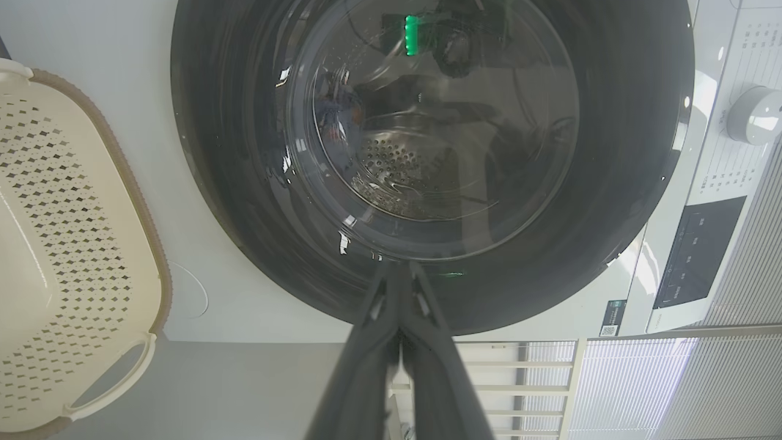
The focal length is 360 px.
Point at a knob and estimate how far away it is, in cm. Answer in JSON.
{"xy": [759, 113], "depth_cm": 31.7}
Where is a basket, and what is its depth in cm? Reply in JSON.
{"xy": [56, 283], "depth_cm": 39.5}
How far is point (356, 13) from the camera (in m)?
0.330
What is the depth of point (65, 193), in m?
0.371
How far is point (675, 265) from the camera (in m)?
0.413
